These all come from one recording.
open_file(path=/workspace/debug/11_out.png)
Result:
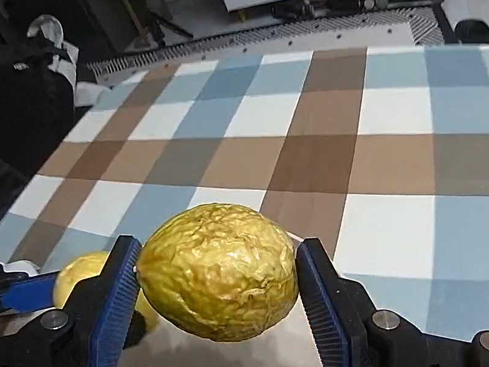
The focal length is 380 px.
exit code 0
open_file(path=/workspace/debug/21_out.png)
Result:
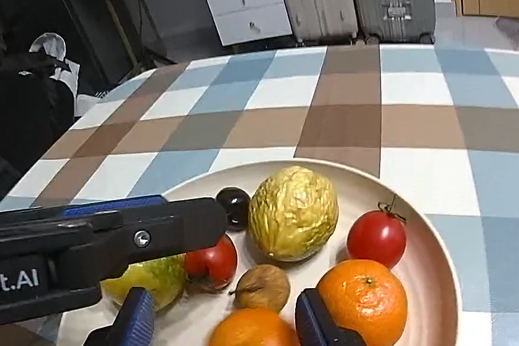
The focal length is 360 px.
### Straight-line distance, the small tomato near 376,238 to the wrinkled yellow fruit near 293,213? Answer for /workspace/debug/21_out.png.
0.041 meters.

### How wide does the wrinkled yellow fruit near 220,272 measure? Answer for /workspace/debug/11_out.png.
0.049 meters.

